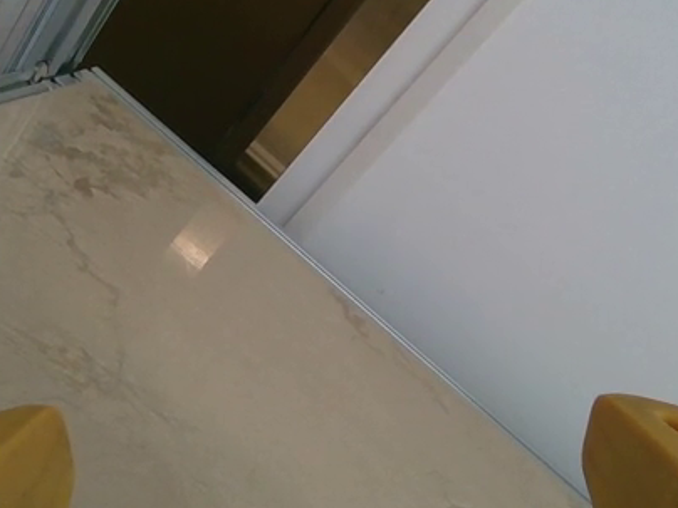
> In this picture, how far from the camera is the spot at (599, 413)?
Approximately 94 mm.
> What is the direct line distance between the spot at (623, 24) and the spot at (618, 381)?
Somewhere around 360 mm.
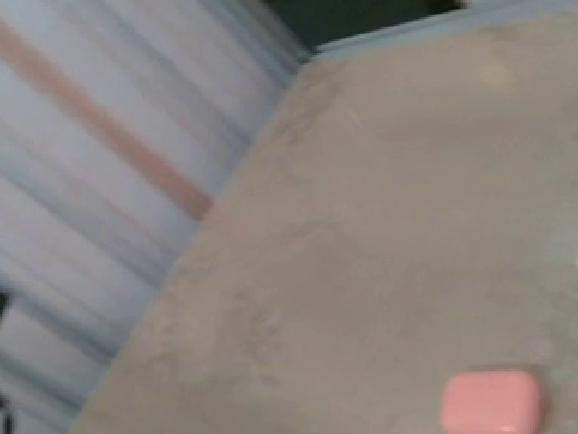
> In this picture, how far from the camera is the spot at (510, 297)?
Approximately 463 mm.
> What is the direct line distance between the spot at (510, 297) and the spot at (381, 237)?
Somewhere around 148 mm.
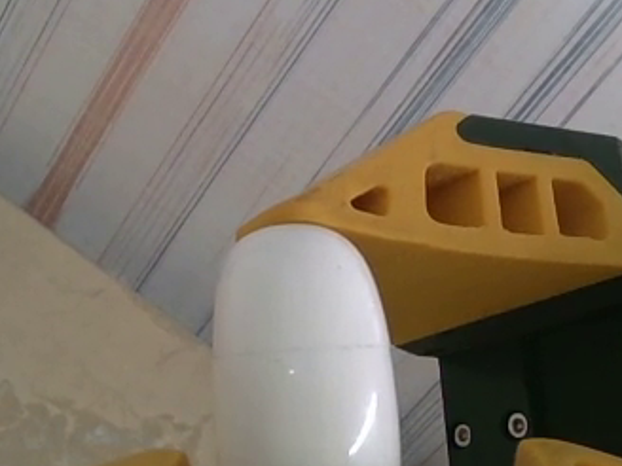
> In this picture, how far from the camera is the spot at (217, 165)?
Approximately 678 mm.
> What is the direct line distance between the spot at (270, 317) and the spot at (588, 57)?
Somewhere around 571 mm.
